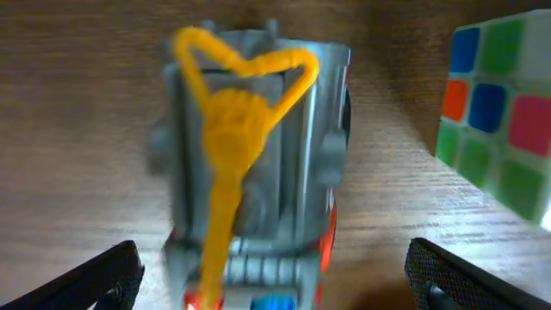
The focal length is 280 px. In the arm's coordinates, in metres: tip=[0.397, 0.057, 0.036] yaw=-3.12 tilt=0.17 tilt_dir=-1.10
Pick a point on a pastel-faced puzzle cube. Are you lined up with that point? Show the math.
Pastel-faced puzzle cube: pixel (494, 133)
Where the gripper would land: (281, 196)
Offset right in the picture ≈ 0.069 m
Offset up in the picture ≈ 0.042 m
Picture right, in the arm's axes = (cos(yaw), sin(yaw)) = (cos(-3.12), sin(-3.12)) = (-1.000, -0.022)
Picture up, in the arm's axes = (-sin(yaw), cos(yaw)) = (0.022, -1.000)
Move = offset right × picture right + offset up × picture up = 0.069 × (-1.000, -0.022) + 0.042 × (0.022, -1.000) = (-0.068, -0.044) m
New position = tip + move = (0.397, 0.057) + (-0.068, -0.044) = (0.329, 0.013) m
Distance to move = √((-0.068)² + (-0.044)²) = 0.081 m
Lined up (within 0.02 m)? 0.081 ≥ 0.02, so no
